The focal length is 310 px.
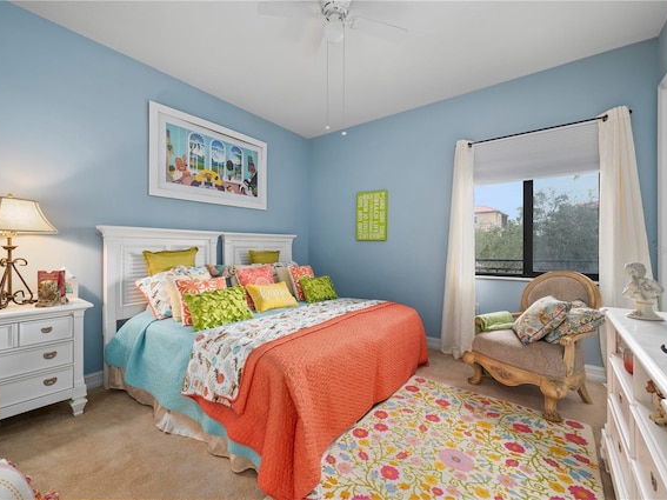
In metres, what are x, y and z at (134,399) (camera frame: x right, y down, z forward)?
(-1.53, 1.15, 2.30)

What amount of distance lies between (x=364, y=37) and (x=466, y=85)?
1.34m

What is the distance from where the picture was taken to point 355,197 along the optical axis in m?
4.14

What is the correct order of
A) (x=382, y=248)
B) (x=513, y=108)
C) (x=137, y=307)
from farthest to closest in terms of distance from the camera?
(x=382, y=248) > (x=513, y=108) > (x=137, y=307)

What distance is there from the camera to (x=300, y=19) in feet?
7.34

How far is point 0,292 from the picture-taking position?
185 cm

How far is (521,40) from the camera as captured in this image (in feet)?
8.28

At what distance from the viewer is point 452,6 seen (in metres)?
2.15

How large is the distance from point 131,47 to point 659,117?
4.22 m

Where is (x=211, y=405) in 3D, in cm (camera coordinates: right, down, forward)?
(-70, 89, 173)

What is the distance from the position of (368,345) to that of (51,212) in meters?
2.55

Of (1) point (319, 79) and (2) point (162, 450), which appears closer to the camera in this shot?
(2) point (162, 450)

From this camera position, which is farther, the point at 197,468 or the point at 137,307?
the point at 137,307

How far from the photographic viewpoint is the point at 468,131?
3343 millimetres

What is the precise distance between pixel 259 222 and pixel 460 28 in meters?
2.77

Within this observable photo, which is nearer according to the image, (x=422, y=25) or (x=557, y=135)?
(x=422, y=25)

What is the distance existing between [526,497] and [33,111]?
3834 mm

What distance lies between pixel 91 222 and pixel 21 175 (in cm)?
52

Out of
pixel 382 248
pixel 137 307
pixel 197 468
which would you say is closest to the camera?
pixel 197 468

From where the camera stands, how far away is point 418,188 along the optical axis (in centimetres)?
367

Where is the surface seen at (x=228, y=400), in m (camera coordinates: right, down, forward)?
(-0.56, 0.80, 1.62)

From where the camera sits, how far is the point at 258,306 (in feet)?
8.58

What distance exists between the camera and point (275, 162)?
4.08m
